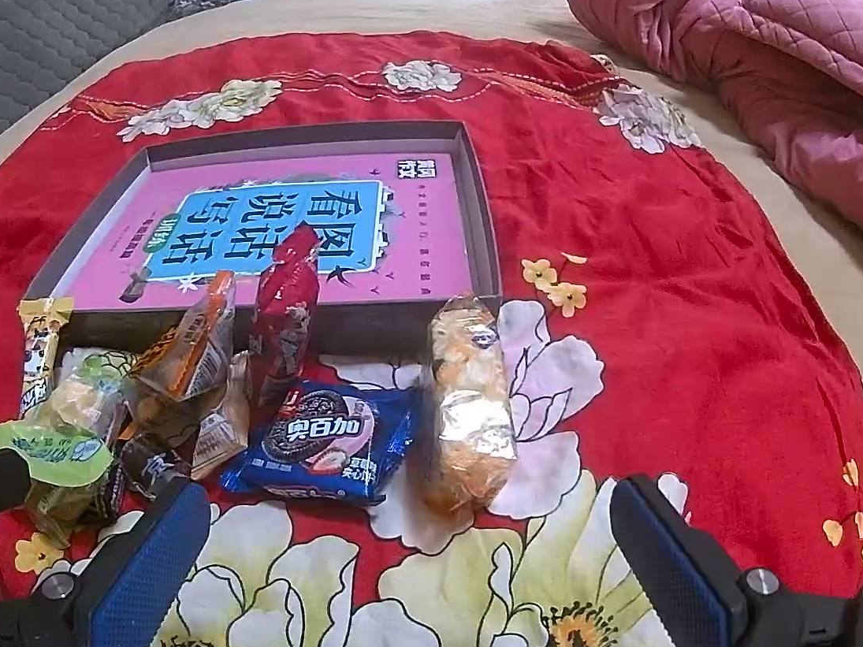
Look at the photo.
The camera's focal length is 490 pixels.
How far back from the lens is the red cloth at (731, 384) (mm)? 235
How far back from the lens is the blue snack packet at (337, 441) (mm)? 197
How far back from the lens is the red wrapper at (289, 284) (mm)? 172
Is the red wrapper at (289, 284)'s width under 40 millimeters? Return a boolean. True
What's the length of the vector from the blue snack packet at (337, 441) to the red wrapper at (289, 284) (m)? 0.069
